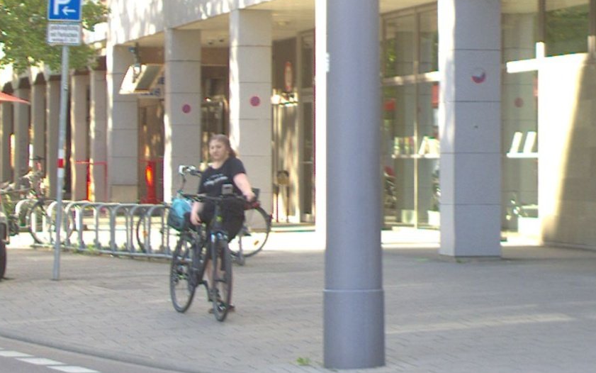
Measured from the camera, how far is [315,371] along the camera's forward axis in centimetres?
1487

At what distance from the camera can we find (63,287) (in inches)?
852

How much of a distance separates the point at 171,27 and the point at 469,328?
119ft

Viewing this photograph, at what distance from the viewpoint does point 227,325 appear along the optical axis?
18108mm

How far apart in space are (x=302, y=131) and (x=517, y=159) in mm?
14678

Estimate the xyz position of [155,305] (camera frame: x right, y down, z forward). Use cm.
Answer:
(-115, 95, 1960)

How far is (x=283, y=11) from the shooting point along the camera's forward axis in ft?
132

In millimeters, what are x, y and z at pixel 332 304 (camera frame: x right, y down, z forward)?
(275, 925, 19201)

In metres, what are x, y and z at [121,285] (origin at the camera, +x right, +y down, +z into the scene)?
(-1.57, 0.88, 21.64)

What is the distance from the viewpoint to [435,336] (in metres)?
16.9

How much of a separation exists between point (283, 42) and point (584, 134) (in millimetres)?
9268

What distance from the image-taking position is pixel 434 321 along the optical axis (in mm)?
17892

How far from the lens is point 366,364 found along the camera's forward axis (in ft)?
51.2

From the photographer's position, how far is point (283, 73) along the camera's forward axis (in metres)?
40.1

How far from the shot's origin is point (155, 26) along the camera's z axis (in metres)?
51.1
